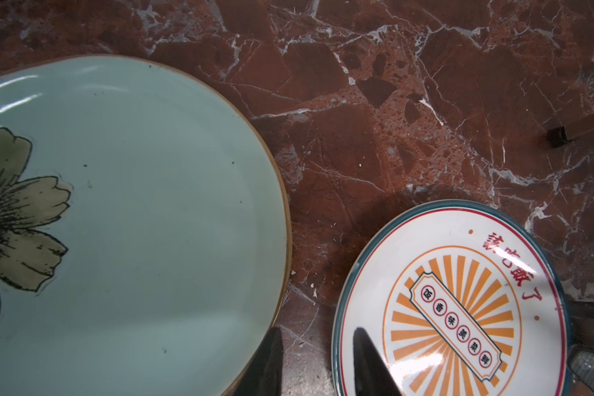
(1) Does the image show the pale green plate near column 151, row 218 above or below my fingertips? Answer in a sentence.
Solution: The pale green plate near column 151, row 218 appears above the fingertips in the image.
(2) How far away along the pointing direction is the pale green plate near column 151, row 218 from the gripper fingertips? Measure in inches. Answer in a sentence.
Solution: The approach-axis offset between the TCP and the pale green plate near column 151, row 218 is 2.4 in.
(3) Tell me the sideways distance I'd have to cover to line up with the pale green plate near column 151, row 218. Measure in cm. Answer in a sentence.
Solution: Measured sideways from the fingers, the position of the pale green plate near column 151, row 218 is 10.2 cm to the left.
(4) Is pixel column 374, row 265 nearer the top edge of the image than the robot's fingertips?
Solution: Yes.
